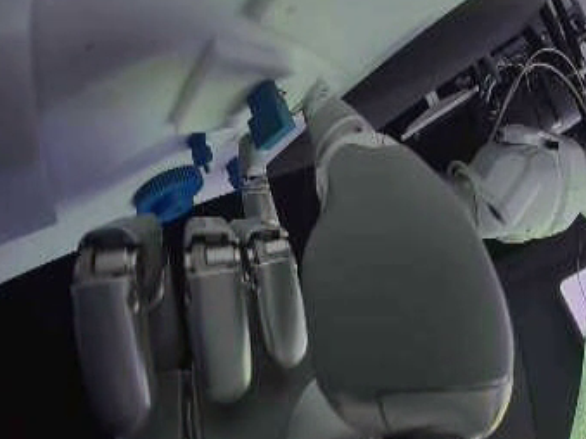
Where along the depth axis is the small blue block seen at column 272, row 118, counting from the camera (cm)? 11.5 centimeters
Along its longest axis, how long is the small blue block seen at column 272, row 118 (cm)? 3.0 centimeters
